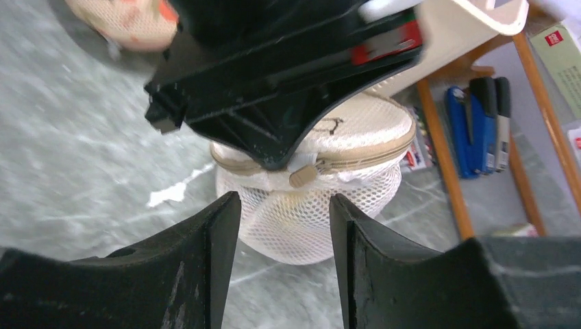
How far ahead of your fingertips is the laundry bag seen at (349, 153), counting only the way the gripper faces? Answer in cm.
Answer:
4.1 cm or so.
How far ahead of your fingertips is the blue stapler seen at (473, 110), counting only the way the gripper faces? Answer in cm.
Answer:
26.4 cm or so.
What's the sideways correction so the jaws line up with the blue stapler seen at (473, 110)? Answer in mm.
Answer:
270 mm right to line up with the blue stapler seen at (473, 110).
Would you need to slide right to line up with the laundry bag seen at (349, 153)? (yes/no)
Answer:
Yes.
